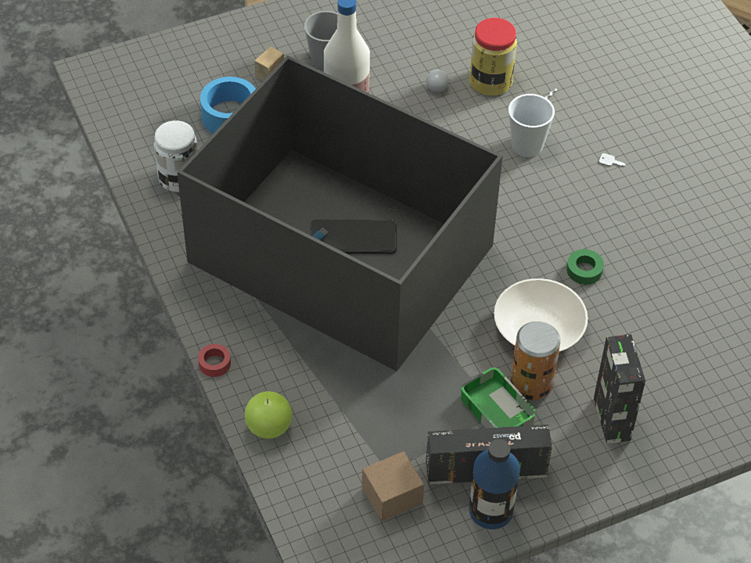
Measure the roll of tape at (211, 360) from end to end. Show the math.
Actual size: about 4.9 cm
Edge pixels: (198, 360), (230, 360)
Apparent size = 230 - 198 = 32 px
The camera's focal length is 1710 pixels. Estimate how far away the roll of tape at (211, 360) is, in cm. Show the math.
Depth = focal length * actual size / apparent size = 1710 * 4.9 / 32 = 261.8 cm
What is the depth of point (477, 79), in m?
2.995
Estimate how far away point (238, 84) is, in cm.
296.6
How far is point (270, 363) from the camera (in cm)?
265.7
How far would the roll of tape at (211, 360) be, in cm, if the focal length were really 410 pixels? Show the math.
Depth = focal length * actual size / apparent size = 410 * 4.9 / 32 = 62.8 cm
